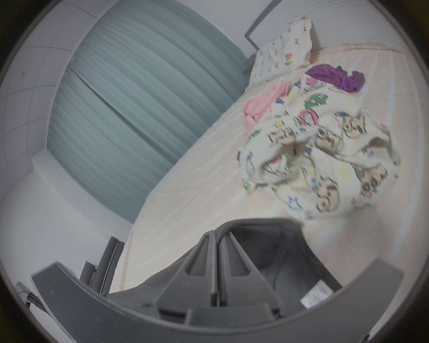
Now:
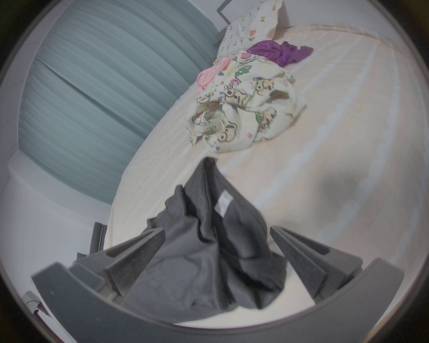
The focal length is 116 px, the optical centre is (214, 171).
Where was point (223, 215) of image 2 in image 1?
[312, 309]
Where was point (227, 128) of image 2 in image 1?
[329, 191]
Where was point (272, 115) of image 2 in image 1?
[382, 175]
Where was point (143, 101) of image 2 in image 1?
[174, 126]
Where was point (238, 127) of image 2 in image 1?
[338, 186]
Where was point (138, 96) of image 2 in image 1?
[170, 121]
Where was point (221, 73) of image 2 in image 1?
[280, 100]
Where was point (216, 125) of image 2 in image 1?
[293, 174]
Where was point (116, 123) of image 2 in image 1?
[146, 145]
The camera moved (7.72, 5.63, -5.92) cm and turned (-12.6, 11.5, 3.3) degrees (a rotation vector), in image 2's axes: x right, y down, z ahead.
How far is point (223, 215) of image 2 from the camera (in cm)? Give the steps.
Same point in image 1: (312, 309)
Lens distortion: too large to triangulate
Depth by eye ≈ 14.7 cm
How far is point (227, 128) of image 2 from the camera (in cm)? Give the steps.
Same point in image 1: (329, 191)
Lens distortion: too large to triangulate
Depth by eye ≈ 16.8 cm
